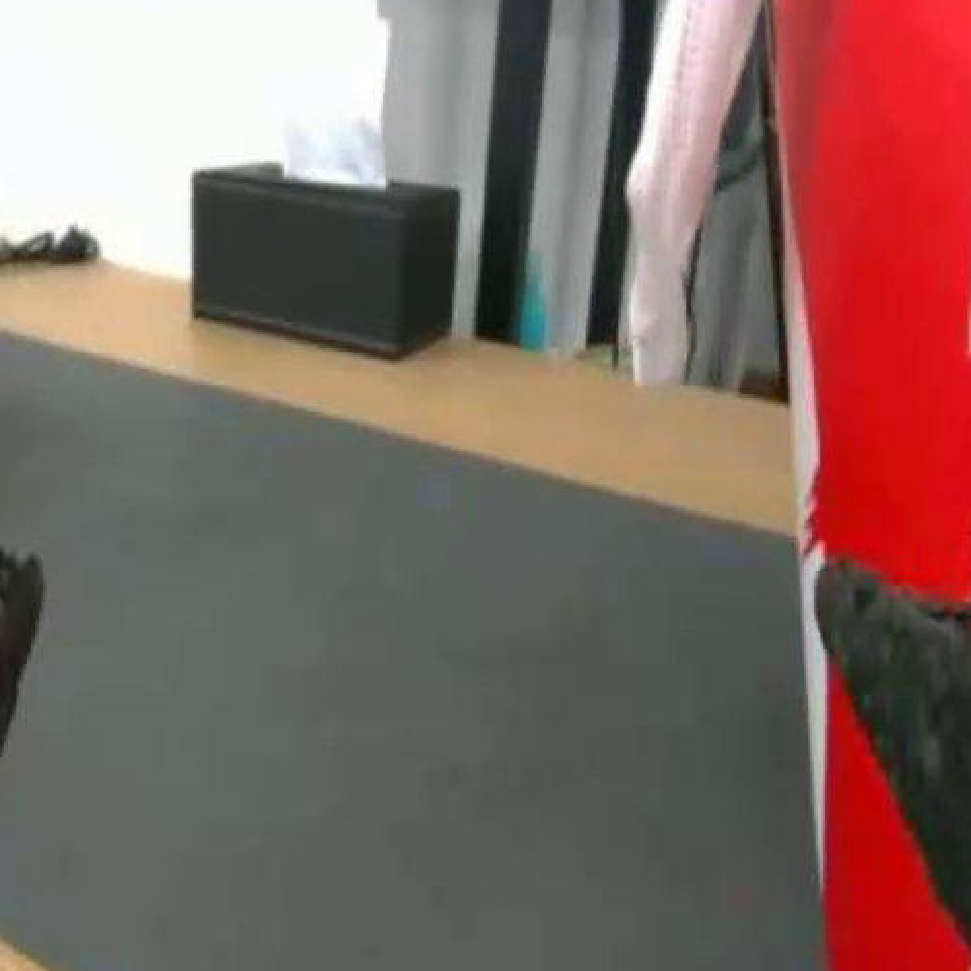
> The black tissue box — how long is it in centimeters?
22.7
